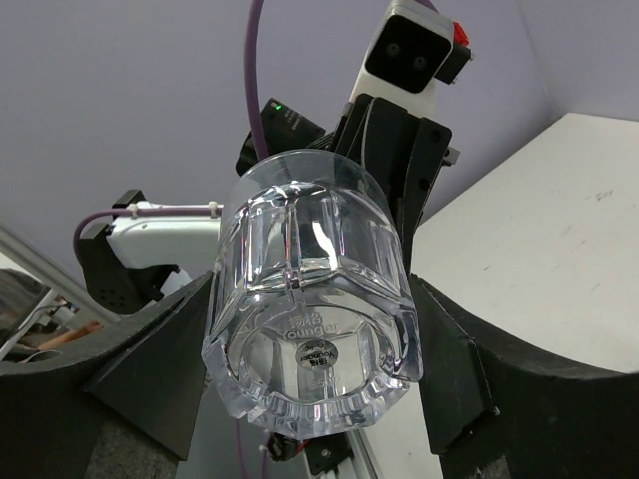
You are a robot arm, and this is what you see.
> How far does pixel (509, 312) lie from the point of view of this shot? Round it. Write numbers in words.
Fifty-seven centimetres
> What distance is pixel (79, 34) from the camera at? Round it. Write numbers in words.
Sixty-one centimetres
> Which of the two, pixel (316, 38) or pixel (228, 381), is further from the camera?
Pixel (316, 38)
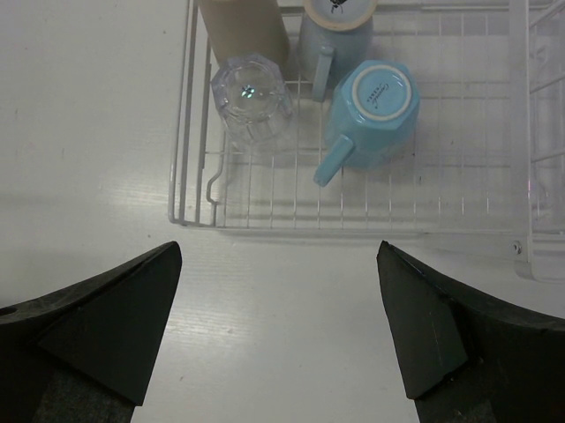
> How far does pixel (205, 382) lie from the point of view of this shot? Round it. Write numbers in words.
Forty-two centimetres
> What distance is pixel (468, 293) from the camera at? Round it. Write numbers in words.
Nine centimetres
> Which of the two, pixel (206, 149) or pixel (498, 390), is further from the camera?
Pixel (206, 149)
